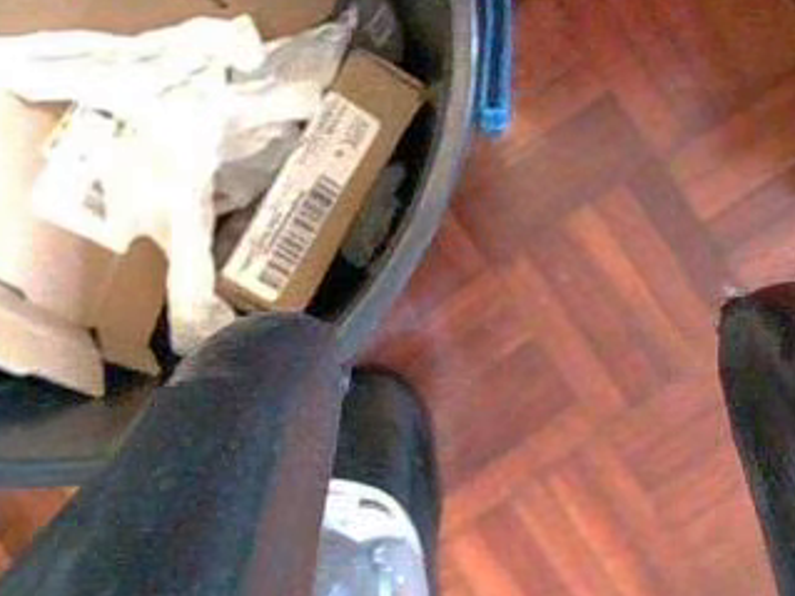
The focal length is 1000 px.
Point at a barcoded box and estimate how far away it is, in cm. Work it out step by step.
Pixel: (312, 178)
Endpoints: (285, 168), (360, 213)
Size in the image = √((360 - 285)² + (213 - 168)²) = 87 px
Physical size ≈ 3.8 cm
Depth = focal length · physical size / size in the image = 1000 · 3.8 / 87 = 43.7 cm
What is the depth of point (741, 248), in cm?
63.1
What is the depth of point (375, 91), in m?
0.448
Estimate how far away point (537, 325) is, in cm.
62.7
